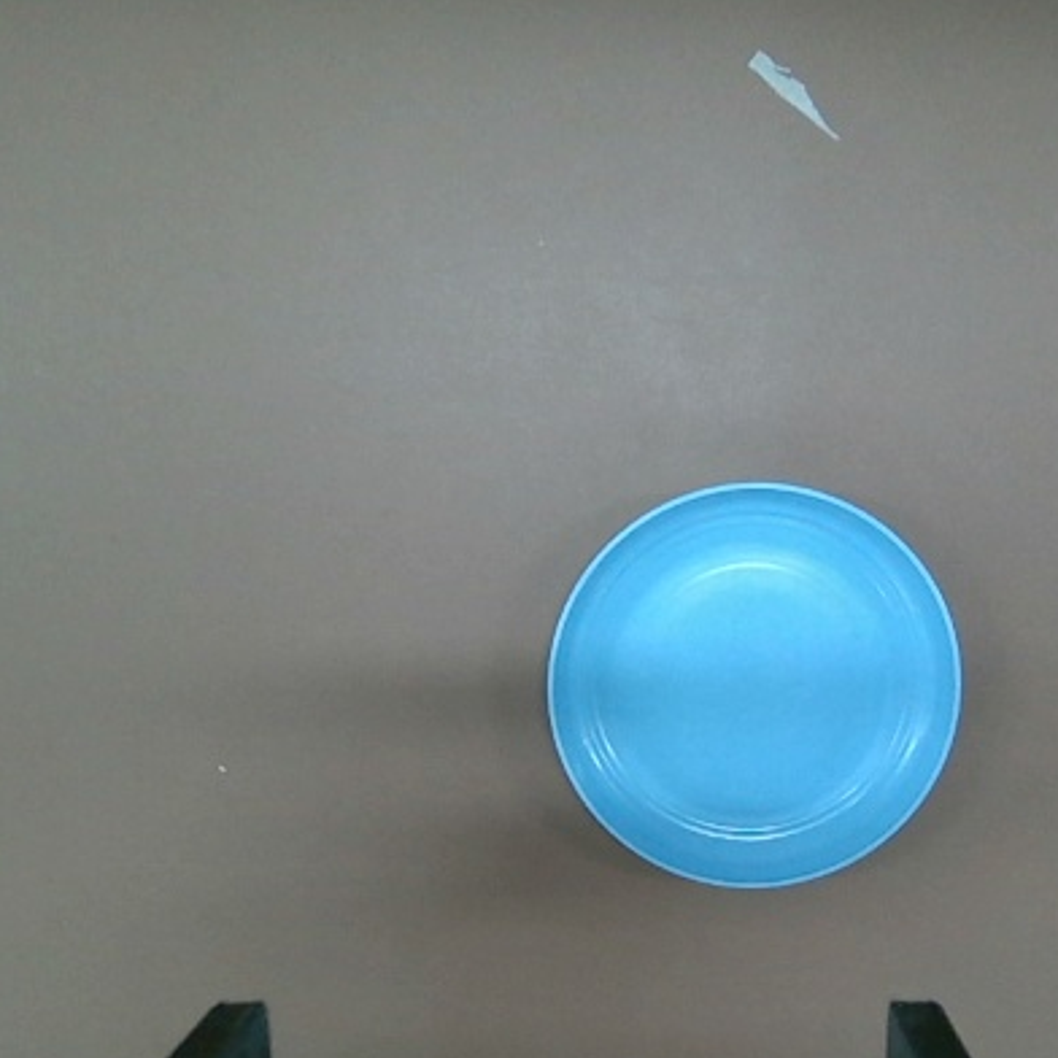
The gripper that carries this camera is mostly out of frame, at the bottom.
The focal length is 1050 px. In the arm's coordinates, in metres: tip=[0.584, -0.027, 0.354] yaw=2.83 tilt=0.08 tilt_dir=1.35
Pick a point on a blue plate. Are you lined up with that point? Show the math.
Blue plate: at (757, 678)
Where the gripper would land: (621, 636)
Offset right in the picture ≈ 0.066 m
Offset up in the picture ≈ -0.023 m
Picture right, in the arm's axes = (cos(yaw), sin(yaw)) = (cos(2.83), sin(2.83)) = (-0.952, 0.307)
Picture up, in the arm's axes = (-sin(yaw), cos(yaw)) = (-0.307, -0.952)
Move = offset right · picture right + offset up · picture up = 0.066 · (-0.952, 0.307) + (-0.023) · (-0.307, -0.952) = (-0.056, 0.042) m
Goal = tip + move = (0.584, -0.027) + (-0.056, 0.042) = (0.528, 0.015) m
Distance to move = √((-0.056)² + 0.042²) = 0.070 m
Lined up (within 0.02 m)? 0.070 ≥ 0.02, so no
